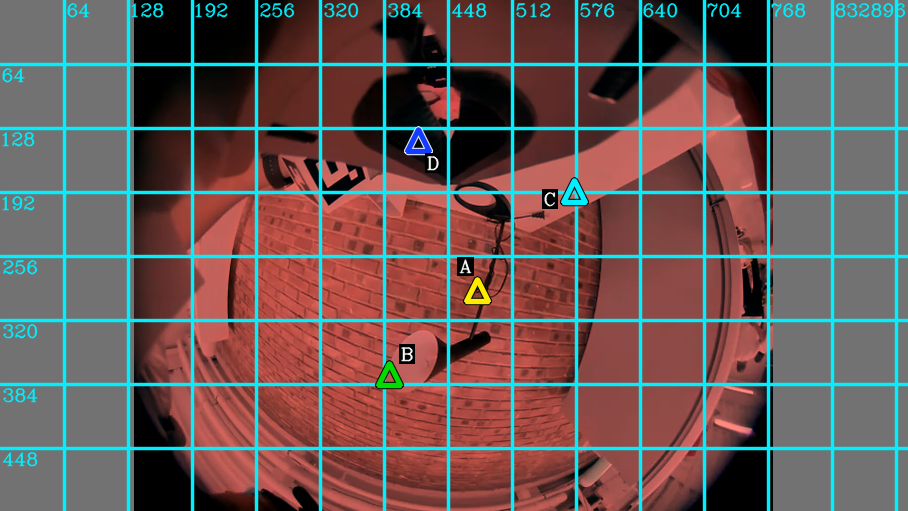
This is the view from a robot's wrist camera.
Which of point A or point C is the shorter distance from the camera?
point C
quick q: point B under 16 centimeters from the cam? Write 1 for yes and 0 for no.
0
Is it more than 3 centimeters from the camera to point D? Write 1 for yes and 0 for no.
1
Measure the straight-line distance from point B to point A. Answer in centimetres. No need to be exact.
approximately 38 centimeters
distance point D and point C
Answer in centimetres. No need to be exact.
approximately 38 centimeters
